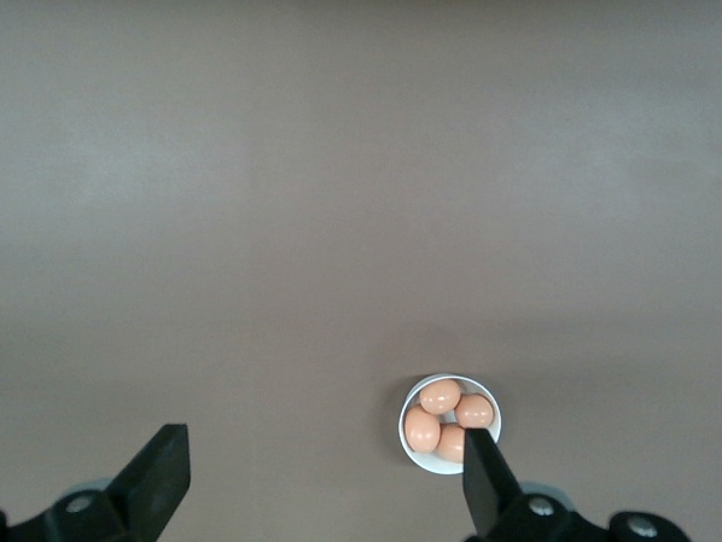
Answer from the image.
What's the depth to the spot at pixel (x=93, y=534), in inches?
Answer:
3.8 in
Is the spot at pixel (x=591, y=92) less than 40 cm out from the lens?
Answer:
no
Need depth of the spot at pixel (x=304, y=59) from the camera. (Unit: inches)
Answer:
20.7 in
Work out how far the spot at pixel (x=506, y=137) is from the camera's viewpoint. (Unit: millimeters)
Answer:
543 mm
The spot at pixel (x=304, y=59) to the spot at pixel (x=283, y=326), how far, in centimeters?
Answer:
31.0 cm
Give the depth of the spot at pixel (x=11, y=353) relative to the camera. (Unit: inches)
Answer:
22.0 in
